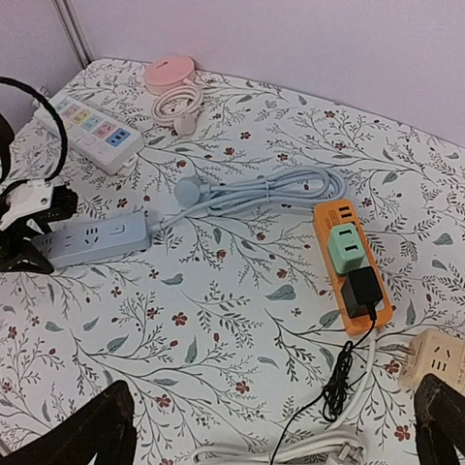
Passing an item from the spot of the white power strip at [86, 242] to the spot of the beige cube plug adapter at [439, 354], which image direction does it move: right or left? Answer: right
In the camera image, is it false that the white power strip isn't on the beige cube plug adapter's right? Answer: no
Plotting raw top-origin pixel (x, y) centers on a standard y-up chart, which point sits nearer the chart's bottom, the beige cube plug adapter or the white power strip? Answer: the white power strip
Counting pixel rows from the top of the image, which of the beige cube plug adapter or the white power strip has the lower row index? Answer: the white power strip
